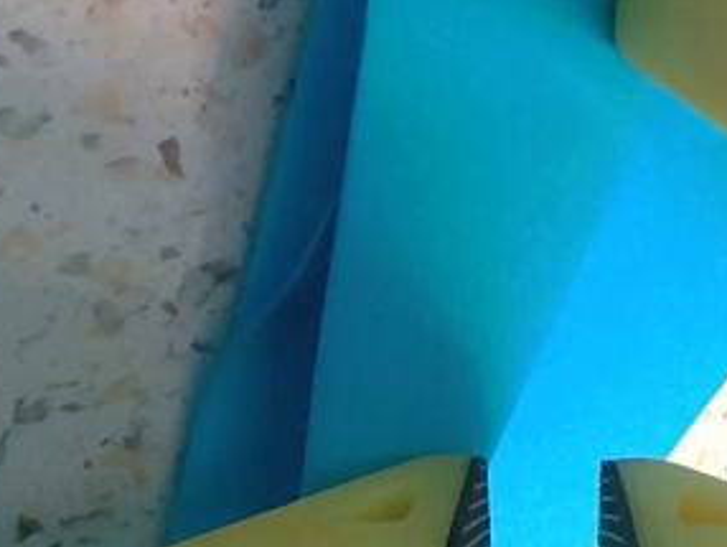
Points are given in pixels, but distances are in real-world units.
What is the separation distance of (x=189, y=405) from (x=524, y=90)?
4.6 cm

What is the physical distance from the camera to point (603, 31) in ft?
0.35

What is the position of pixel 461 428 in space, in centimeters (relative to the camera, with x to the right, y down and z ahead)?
(1.1, 1.7, 11.0)

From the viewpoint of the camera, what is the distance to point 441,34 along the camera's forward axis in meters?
0.10

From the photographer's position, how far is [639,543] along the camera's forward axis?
0.07 meters

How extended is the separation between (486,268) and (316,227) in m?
0.02

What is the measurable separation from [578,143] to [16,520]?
2.57 inches

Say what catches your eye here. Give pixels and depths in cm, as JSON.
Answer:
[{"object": "paper", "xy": [532, 115], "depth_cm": 10.6}]

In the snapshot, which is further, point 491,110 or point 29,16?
point 491,110

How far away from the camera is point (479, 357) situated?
109 millimetres

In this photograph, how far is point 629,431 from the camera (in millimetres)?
125

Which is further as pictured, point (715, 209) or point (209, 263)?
point (715, 209)

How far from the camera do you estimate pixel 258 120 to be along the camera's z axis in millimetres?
95

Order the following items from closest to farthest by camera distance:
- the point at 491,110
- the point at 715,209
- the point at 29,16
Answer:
the point at 29,16
the point at 491,110
the point at 715,209

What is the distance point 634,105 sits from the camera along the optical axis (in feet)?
0.37

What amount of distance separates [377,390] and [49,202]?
0.119 ft

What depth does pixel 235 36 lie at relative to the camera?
0.303 feet

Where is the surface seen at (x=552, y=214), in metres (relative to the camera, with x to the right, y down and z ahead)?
(0.021, -0.006, 0.110)
